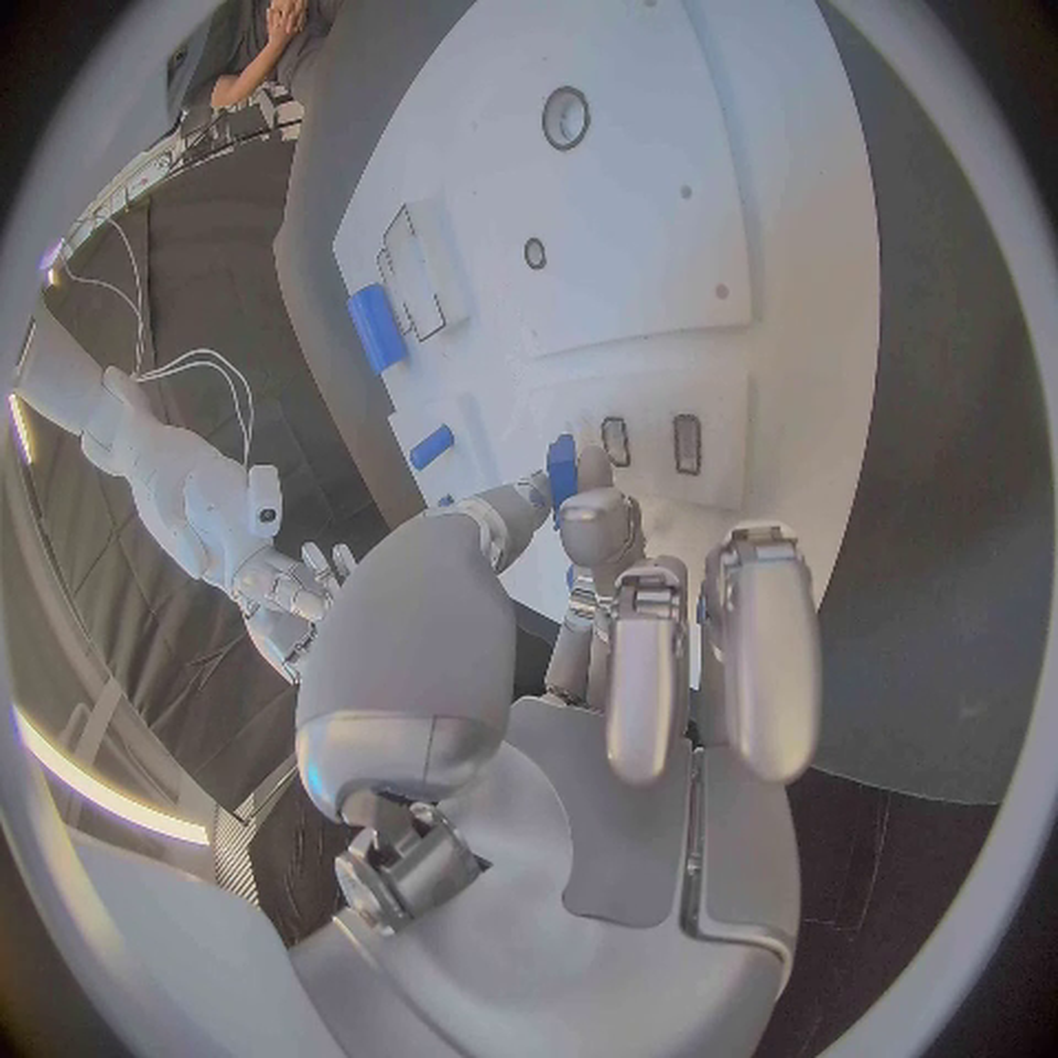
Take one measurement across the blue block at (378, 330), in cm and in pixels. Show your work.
True span ~ 5.7 cm
Opposite edges: (362, 290), (391, 364)
Span in the image = sqrt((391 - 362)**2 + (364 - 290)**2) = 79 px
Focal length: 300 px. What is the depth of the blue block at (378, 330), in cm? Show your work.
Distance = focal length * true span / span in the image = 300 * 5.7 / 79 = 21.6 cm
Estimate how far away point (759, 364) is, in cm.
8.7
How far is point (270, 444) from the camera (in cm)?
74.6
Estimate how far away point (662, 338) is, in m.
0.11
